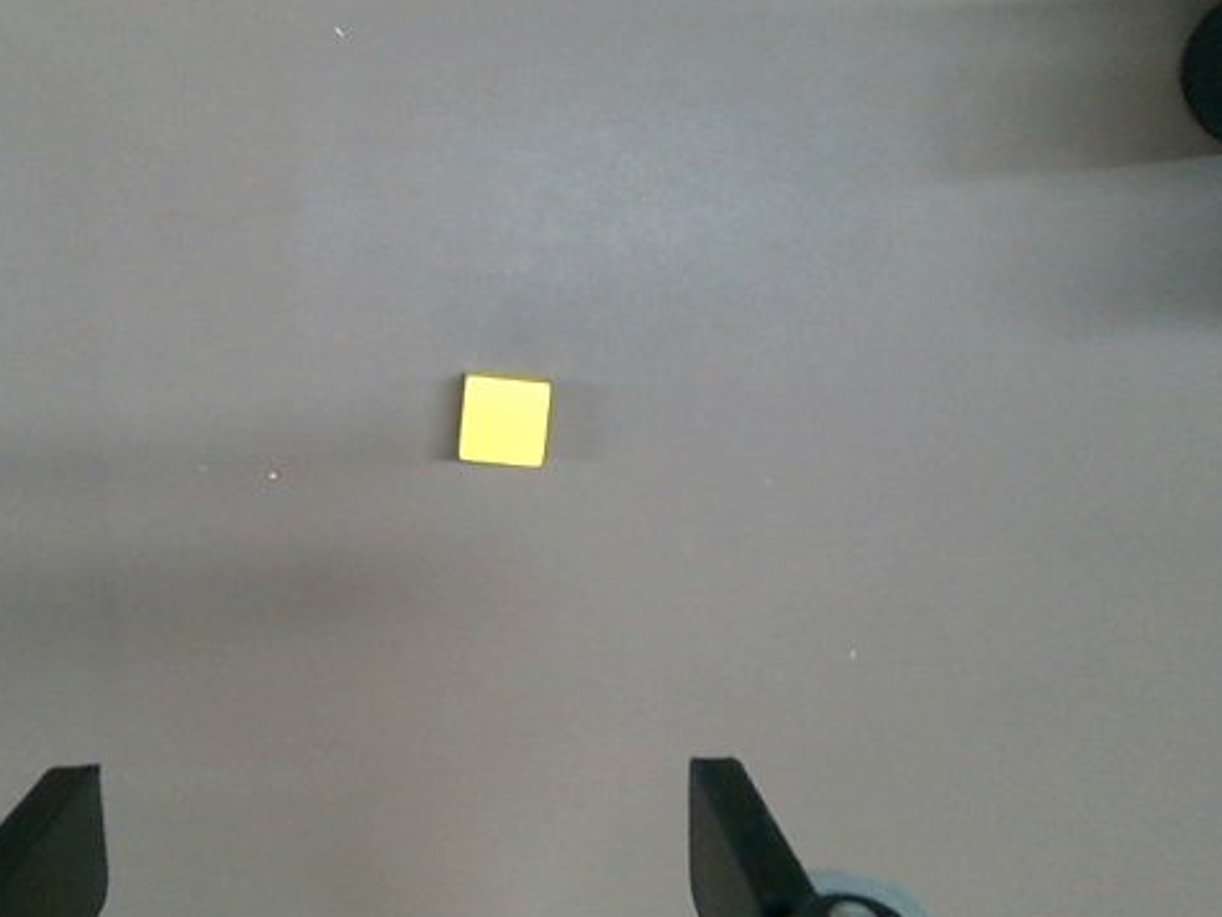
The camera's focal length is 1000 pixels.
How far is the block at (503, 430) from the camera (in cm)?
58.6
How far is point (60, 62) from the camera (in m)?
0.60
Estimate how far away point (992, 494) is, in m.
0.62
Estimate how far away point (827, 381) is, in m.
0.62
